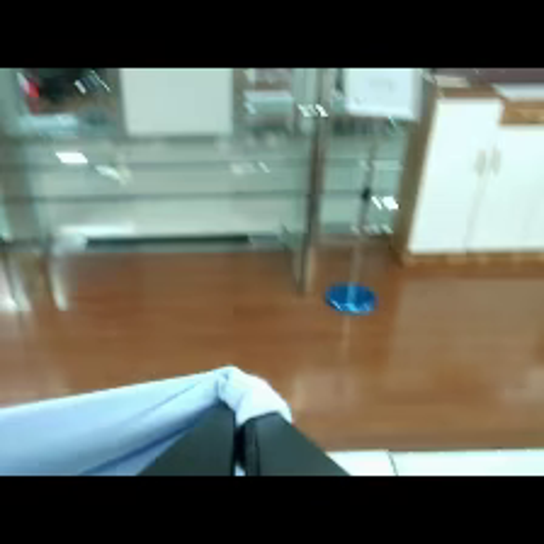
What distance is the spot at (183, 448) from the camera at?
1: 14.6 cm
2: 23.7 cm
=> 1
